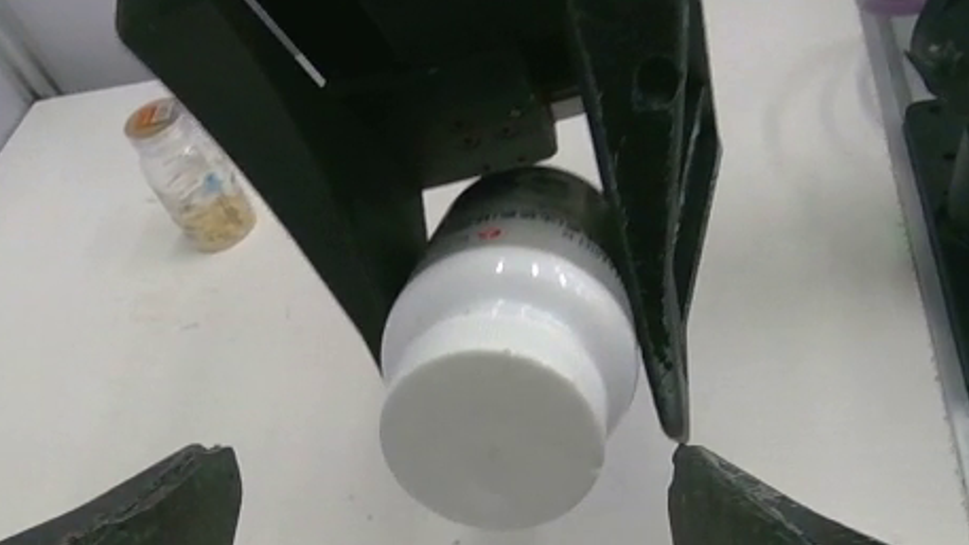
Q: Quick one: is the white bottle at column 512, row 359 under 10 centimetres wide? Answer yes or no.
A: Yes
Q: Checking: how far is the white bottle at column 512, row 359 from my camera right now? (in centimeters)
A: Approx. 13.6 centimetres
